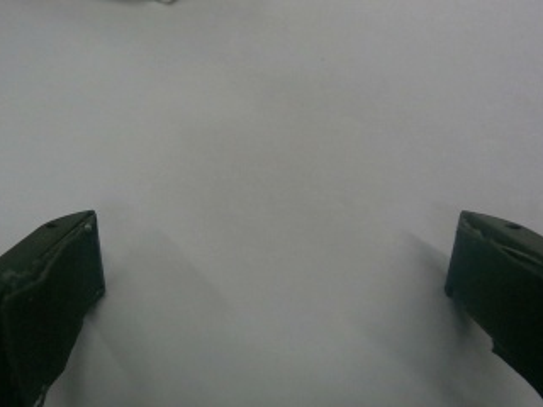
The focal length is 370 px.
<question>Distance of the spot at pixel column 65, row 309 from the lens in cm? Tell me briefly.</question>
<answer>It's 6.8 cm away.</answer>
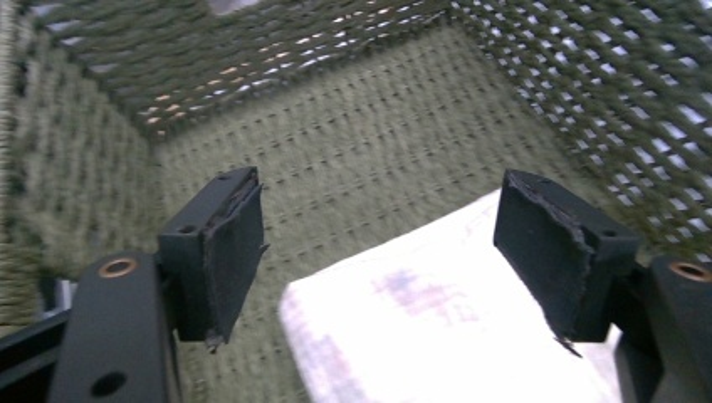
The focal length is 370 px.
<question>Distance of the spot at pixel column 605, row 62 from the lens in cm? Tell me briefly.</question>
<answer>It's 17.5 cm away.</answer>
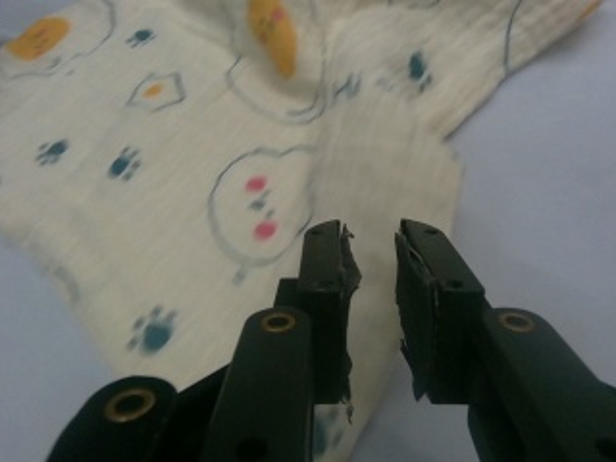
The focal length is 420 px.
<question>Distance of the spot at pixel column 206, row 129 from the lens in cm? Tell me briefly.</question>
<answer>It's 19.4 cm away.</answer>
